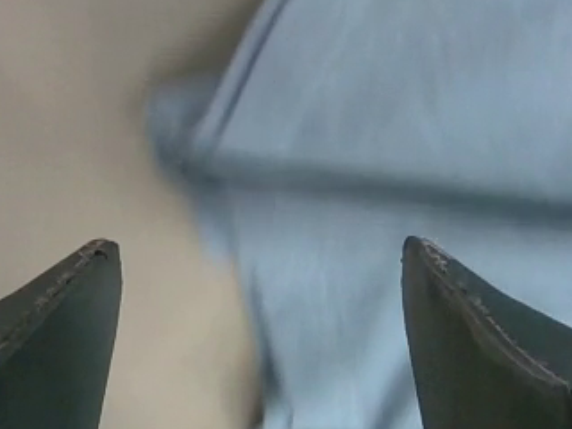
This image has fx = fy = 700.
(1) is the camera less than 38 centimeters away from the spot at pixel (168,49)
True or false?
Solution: True.
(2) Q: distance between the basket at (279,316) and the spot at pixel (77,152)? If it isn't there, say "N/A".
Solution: N/A
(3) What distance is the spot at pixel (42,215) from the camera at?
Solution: 19.9 centimeters.
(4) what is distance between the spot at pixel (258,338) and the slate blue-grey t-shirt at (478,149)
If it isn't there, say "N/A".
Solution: 9.3 centimeters.
